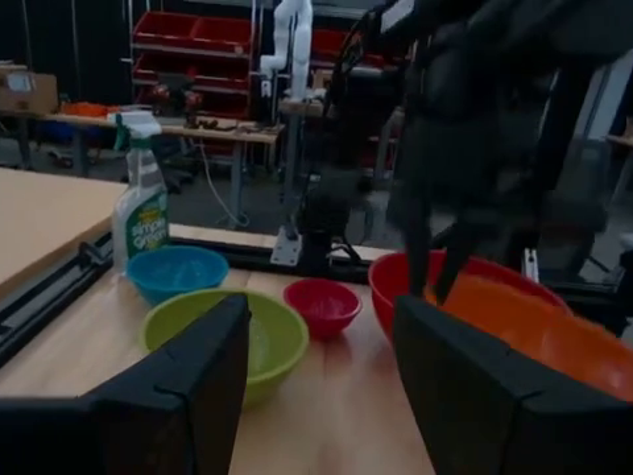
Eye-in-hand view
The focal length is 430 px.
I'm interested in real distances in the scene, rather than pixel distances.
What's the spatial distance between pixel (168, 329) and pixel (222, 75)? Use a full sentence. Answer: The straight-line distance between pixel (168, 329) and pixel (222, 75) is 338.7 cm.
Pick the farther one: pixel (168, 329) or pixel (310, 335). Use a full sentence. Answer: Out of pixel (168, 329) and pixel (310, 335), the one further from the camera is pixel (310, 335).
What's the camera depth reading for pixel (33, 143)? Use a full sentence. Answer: The estimated depth of pixel (33, 143) from the camera is 354.4 cm.
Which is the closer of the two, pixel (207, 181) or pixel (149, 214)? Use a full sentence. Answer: When pixel (207, 181) and pixel (149, 214) are compared by distance to the camera, the closer is pixel (149, 214).
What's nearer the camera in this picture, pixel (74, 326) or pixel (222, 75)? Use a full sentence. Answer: Looking at pixel (74, 326) and pixel (222, 75), what sits nearer the lens is pixel (74, 326).
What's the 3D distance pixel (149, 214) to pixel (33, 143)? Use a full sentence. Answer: A string stretched from pixel (149, 214) to pixel (33, 143) would measure 365.4 cm.
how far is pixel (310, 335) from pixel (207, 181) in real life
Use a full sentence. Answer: The direct distance between pixel (207, 181) and pixel (310, 335) works out to 326.4 cm.
